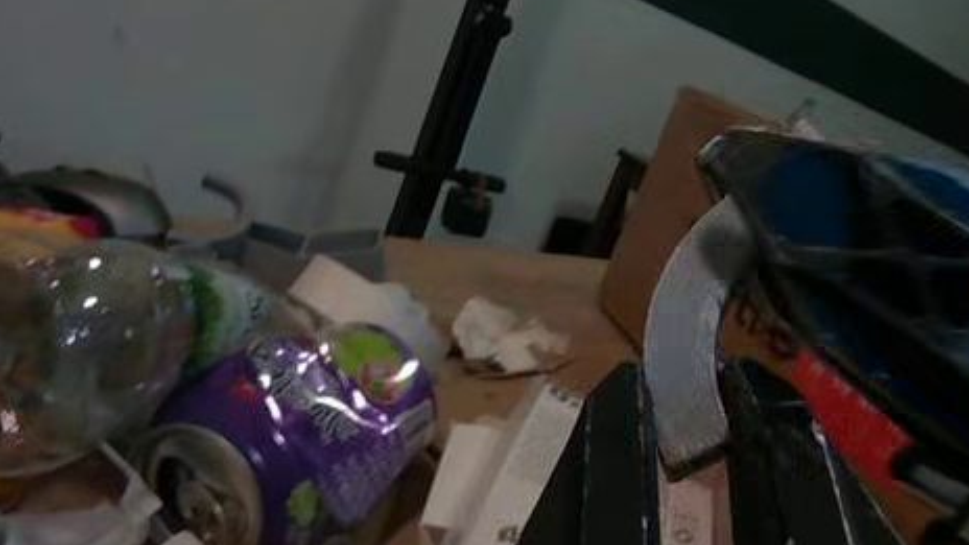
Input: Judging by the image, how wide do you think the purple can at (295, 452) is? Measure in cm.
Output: roughly 6.8 centimetres
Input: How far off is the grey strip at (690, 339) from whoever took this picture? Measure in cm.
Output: roughly 10.4 centimetres
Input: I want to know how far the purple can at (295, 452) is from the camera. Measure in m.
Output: roughly 0.254 metres
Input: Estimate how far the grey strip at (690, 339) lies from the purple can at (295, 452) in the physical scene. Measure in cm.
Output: roughly 18.9 centimetres
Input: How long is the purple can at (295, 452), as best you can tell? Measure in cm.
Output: roughly 9.7 centimetres
